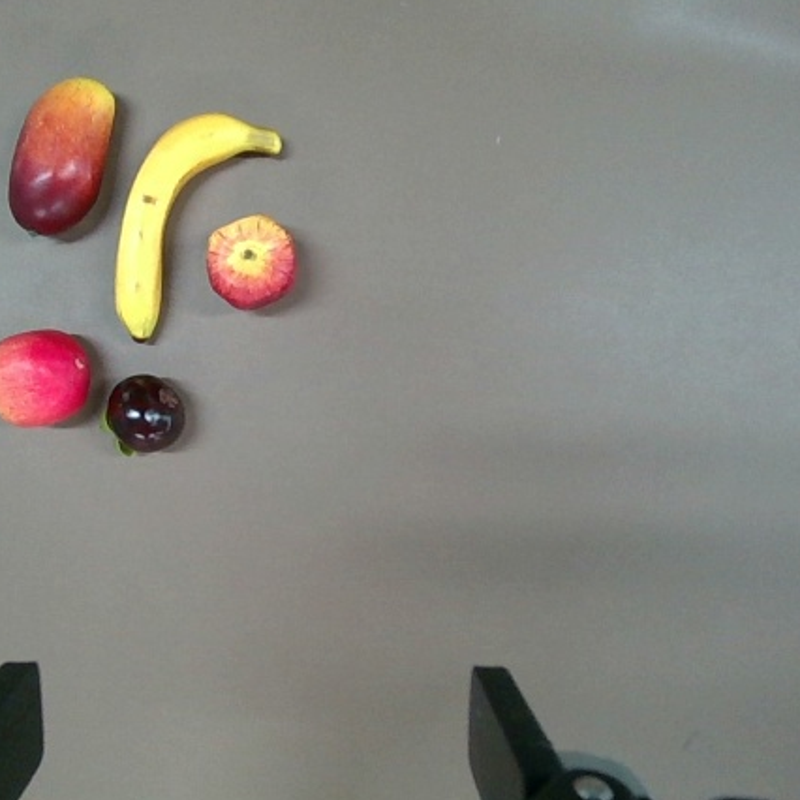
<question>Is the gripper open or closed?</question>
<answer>It is open</answer>
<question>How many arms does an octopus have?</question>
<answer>Eight arms</answer>
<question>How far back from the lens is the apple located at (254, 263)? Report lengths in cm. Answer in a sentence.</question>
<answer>The apple located at (254, 263) appears at a camera distance of 52.1 cm.</answer>
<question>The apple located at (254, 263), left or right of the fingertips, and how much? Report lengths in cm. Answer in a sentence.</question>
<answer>Measured left/right from the fingertips, the apple located at (254, 263) sits 2.4 cm left.</answer>
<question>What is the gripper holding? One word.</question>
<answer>Nothing</answer>
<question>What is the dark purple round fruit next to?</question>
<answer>It is next to the pinkish-red fruit at the left edge.</answer>
